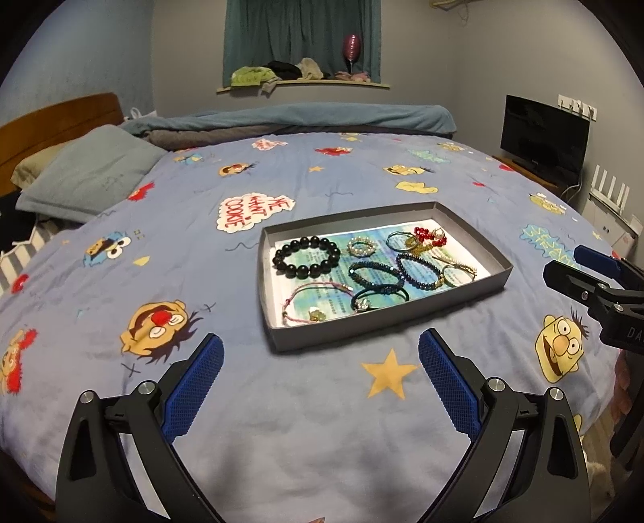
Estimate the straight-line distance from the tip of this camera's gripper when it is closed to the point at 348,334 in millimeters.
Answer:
106

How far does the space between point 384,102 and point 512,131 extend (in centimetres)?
130.1

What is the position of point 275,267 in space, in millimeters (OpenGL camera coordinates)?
(-62, -3, -325)

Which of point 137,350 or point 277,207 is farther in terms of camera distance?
point 277,207

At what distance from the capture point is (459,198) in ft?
1.588

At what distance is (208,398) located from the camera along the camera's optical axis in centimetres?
17.7

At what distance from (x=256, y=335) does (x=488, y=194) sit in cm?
62.1

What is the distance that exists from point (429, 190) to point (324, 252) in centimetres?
33.0

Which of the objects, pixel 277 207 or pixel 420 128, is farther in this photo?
pixel 420 128

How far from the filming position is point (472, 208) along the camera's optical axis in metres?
0.448

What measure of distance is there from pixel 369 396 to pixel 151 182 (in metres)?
0.797

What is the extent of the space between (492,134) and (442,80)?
989mm

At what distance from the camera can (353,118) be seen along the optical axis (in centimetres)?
108.7

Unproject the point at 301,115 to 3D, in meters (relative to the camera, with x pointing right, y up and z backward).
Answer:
(-0.100, 0.741, -1.058)

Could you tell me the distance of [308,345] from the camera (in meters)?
0.224

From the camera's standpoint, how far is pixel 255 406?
0.585 ft

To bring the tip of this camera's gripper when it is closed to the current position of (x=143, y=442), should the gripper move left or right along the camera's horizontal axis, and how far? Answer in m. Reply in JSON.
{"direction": "left", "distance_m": 0.046}

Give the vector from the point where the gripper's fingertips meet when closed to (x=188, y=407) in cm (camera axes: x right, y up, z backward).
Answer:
(-4.7, -1.6, 6.2)

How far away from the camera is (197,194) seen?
0.533 metres

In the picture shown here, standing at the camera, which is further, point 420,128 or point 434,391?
point 420,128

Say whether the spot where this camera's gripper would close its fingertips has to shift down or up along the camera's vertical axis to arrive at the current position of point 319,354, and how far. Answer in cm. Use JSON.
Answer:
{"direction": "down", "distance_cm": 4.7}

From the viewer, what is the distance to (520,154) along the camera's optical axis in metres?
1.170

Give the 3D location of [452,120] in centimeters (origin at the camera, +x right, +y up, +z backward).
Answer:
(73.8, 81.9, -108.4)

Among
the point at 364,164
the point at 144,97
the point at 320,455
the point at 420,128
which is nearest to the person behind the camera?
the point at 320,455

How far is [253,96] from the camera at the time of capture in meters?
1.814

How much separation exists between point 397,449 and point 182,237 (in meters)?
0.430

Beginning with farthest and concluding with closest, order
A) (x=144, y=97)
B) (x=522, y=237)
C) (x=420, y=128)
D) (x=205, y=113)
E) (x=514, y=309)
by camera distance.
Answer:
(x=144, y=97) > (x=205, y=113) > (x=420, y=128) > (x=522, y=237) > (x=514, y=309)
